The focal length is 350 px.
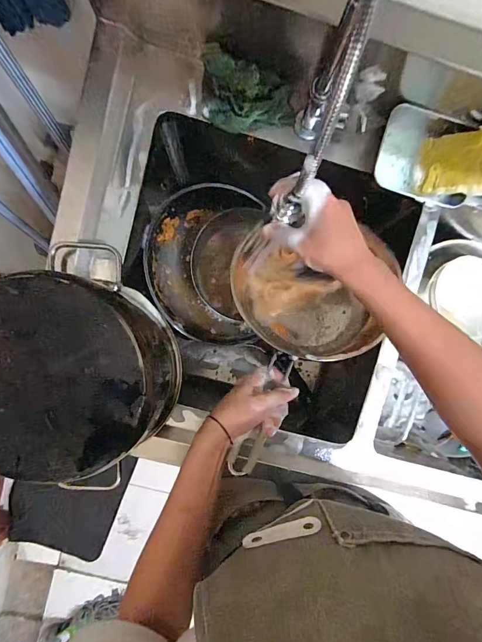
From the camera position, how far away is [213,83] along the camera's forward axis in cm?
51.4

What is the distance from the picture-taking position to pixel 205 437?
378 millimetres

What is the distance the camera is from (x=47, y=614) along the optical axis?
119.2 cm

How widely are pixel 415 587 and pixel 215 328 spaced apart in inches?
21.59

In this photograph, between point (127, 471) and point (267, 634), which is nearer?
point (267, 634)

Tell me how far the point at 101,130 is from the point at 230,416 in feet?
1.38

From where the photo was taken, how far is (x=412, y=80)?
54.7 cm

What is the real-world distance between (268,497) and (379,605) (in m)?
0.23

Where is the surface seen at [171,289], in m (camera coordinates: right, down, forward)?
(-0.130, -0.049, 0.686)

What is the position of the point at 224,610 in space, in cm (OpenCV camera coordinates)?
(-1.0, 18.8, 19.6)

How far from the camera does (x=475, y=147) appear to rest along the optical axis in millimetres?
475

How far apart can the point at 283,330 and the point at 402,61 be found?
365 mm

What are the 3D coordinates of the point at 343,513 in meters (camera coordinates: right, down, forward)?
(0.089, 0.168, 0.273)

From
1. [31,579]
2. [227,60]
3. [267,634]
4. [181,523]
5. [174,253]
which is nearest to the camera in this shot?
[267,634]

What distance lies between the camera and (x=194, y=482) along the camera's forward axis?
0.35m

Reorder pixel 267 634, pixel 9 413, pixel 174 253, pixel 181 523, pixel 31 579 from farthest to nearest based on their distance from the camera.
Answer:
1. pixel 31 579
2. pixel 174 253
3. pixel 9 413
4. pixel 181 523
5. pixel 267 634

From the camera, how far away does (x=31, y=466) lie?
1.203 feet

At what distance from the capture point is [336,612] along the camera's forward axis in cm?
18.1

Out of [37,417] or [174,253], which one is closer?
[37,417]

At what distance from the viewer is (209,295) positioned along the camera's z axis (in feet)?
2.36

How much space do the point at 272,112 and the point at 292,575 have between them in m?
0.55

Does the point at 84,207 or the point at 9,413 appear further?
the point at 84,207

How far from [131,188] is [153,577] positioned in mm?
491
